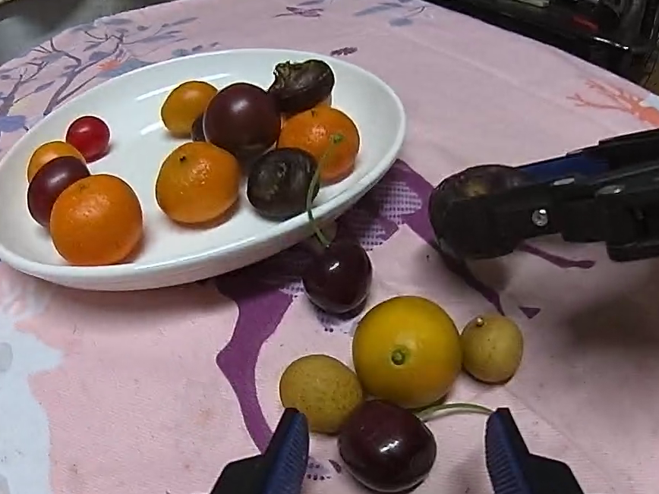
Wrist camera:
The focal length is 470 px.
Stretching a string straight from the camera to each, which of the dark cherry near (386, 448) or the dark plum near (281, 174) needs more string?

The dark plum

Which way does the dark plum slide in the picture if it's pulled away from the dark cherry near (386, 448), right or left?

Left

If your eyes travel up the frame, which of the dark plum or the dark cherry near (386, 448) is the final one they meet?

The dark plum

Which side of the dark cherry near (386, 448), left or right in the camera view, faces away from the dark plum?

Right

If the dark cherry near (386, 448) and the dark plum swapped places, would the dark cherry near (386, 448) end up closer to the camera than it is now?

No

